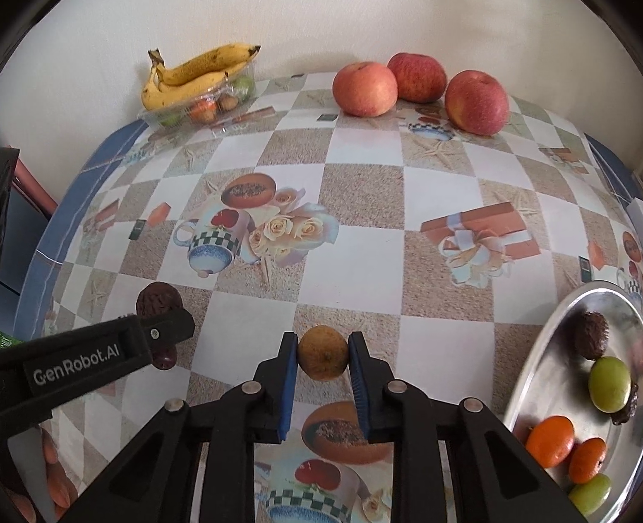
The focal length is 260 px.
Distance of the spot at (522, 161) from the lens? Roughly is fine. The camera is 8 in from the spot at (522, 161).
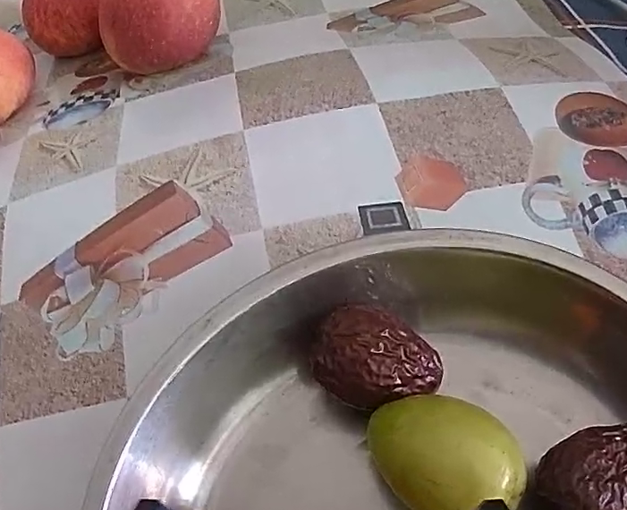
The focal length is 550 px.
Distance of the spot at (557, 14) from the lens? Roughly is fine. The camera is 13 in from the spot at (557, 14).
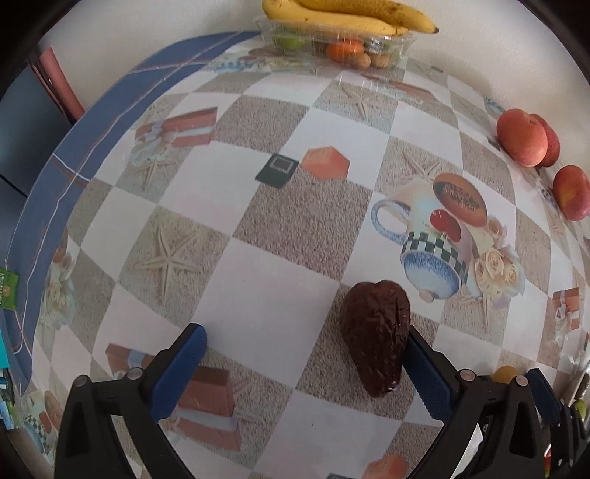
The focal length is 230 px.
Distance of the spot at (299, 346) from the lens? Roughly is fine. The camera is 4 in from the spot at (299, 346).
